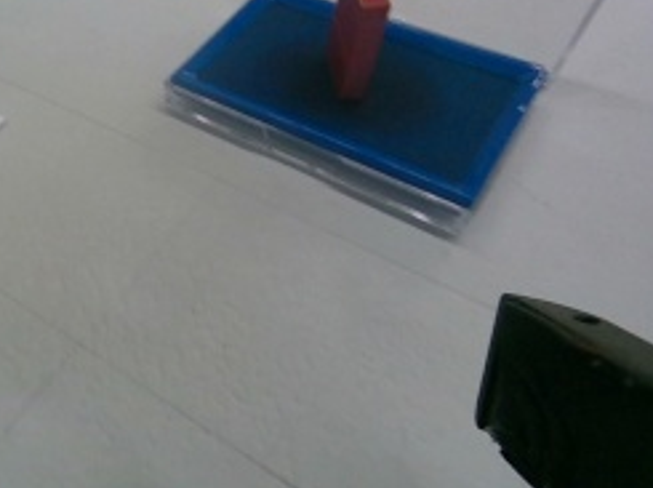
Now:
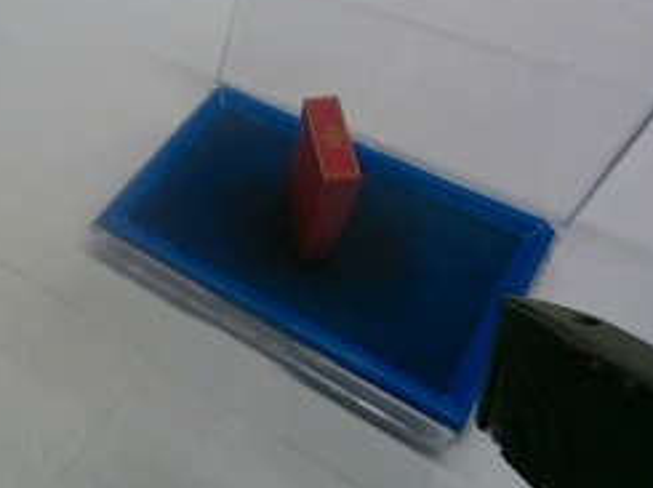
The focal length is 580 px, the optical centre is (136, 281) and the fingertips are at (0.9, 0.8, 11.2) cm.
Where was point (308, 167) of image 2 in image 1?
[348, 6]
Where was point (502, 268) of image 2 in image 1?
[503, 100]
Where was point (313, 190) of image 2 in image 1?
[350, 32]
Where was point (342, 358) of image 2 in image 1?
[376, 162]
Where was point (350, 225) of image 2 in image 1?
[379, 75]
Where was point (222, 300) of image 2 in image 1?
[277, 129]
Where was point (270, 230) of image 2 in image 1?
[314, 81]
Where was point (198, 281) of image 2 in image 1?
[257, 116]
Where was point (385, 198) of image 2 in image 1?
[405, 57]
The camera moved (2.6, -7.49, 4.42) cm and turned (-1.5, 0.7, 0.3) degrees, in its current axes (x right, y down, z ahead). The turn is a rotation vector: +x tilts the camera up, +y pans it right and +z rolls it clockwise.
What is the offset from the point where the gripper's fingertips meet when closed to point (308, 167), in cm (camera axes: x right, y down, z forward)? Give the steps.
In image 1: (348, 6)
Lens distortion: small
Without the rotation = (348, 6) rotated by (1.5, -0.7, -0.3) degrees = (341, -13)
Shift in y = -13 - 167 = -180 px
Pixels from centre = -13 - 281 = -294 px
Depth = (focal length * move down - pixels from centre * move ahead) / shift = (580 * (-7.49) - (-294) * 4.42) / (-180) = (-4344.2 - (-1299.48)) / (-180) = -3044.72 / (-180) = 16.9 cm
Right of the camera = (x - centre x) * depth / focal length = (308 - 136) * 16.9 / 580 = 5.0 cm
Down from the camera = (y - centre y) * depth / focal length = (167 - 281) * 16.9 / 580 = -3.3 cm
Offset = (right, down, depth) - fingertips = (5.0, -3.3, 16.9) - (0.9, 0.8, 11.2) = (4.1, -4.1, 5.7) cm
Between the fingers? no
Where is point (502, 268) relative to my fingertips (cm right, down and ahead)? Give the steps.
In image 1: (503, 100)
Lens distortion: small
Without the rotation = (503, 100) rotated by (1.5, -0.7, -0.3) degrees = (495, 83)
Shift in y = 83 - 268 = -185 px
Pixels from centre = 83 - 281 = -198 px
Depth = (focal length * move down - pixels from centre * move ahead) / shift = (580 * (-7.49) - (-198) * 4.42) / (-185) = (-4344.2 - (-875.16)) / (-185) = -3469.04 / (-185) = 18.8 cm
Right of the camera = (x - centre x) * depth / focal length = (502 - 136) * 18.8 / 580 = 11.9 cm
Down from the camera = (y - centre y) * depth / focal length = (268 - 281) * 18.8 / 580 = -0.4 cm
Offset = (right, down, depth) - fingertips = (11.9, -0.4, 18.8) - (0.9, 0.8, 11.2) = (11.0, -1.2, 7.6) cm
Between the fingers? no
